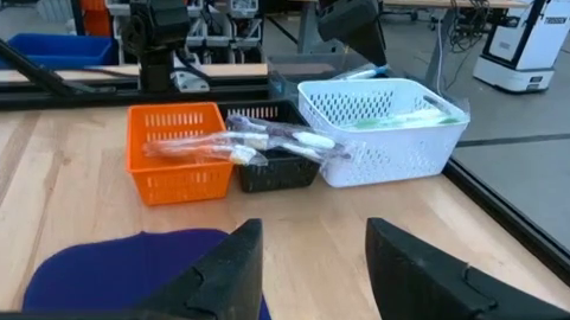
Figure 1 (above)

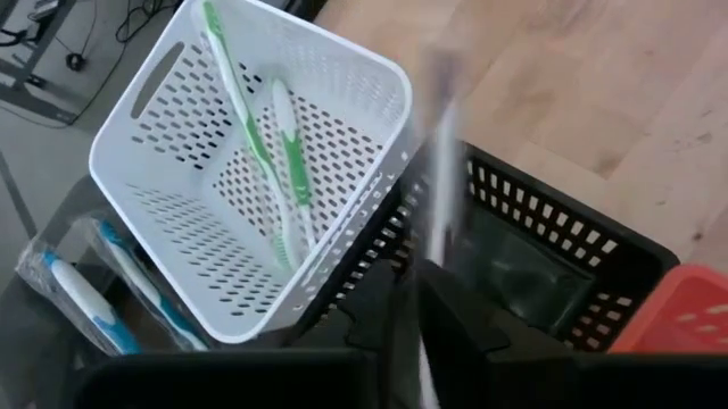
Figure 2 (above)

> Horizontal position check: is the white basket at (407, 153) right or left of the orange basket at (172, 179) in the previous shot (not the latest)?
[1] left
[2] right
2
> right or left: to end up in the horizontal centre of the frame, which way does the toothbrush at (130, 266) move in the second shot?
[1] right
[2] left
1
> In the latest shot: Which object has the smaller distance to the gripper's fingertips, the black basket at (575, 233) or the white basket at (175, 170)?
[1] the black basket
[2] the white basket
1
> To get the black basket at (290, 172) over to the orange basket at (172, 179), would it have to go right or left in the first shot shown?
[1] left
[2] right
1
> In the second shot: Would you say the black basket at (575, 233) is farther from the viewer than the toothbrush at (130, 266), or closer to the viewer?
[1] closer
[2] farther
1
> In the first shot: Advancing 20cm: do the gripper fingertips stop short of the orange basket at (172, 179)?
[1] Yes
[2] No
1
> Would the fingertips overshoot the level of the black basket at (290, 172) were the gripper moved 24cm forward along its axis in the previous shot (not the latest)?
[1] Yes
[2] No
2
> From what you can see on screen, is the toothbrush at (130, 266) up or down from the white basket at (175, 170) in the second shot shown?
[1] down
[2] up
1
